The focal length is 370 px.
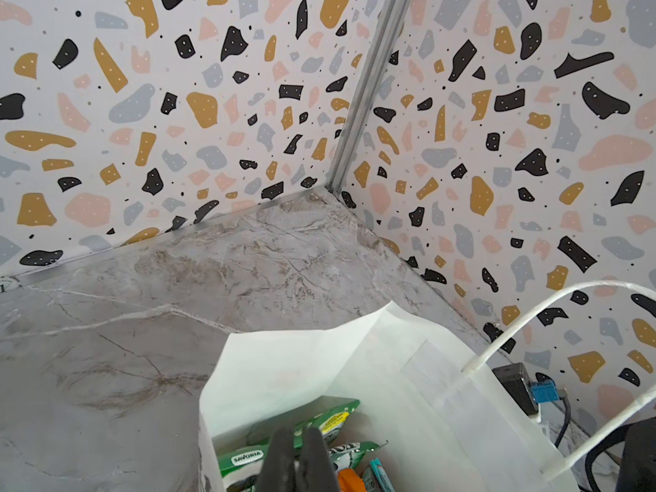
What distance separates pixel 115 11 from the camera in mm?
374

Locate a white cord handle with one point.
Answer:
(653, 293)

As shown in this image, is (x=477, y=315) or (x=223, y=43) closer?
(x=223, y=43)

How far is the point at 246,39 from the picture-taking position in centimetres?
49.8

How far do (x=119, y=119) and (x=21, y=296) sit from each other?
0.243 metres

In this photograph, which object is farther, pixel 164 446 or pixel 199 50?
pixel 199 50

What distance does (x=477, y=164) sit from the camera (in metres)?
0.639

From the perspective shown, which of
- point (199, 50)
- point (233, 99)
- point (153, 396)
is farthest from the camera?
point (233, 99)

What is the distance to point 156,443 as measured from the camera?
37.9 centimetres

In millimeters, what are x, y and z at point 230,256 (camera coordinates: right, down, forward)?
(-162, 17, 587)

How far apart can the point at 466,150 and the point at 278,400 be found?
1.717ft

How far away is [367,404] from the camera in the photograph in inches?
12.50

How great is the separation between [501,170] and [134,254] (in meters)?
0.593

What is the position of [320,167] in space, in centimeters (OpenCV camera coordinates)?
(-2.0, -15.9, 80.2)

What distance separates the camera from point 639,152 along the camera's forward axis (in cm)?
50.4

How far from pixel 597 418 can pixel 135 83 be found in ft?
2.699

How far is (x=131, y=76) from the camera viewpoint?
0.425 metres

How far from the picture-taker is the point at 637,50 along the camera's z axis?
1.571 ft
